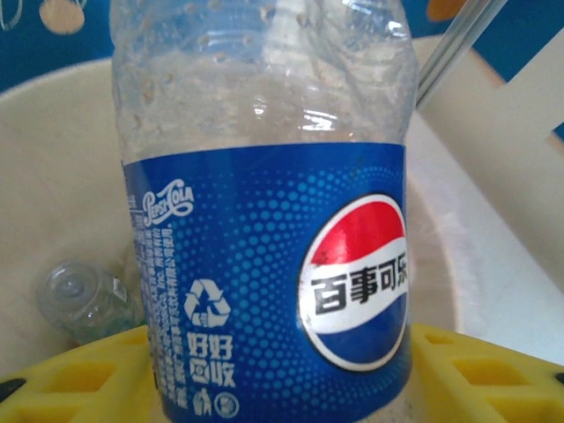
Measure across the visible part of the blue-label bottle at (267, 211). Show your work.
Physical size ≈ 5.3 cm
Endpoints: (129, 211), (405, 211)
Size in the image = 405 - 129 = 276 px
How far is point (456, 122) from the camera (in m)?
0.704
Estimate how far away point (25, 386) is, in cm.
6.2
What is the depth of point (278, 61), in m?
0.063
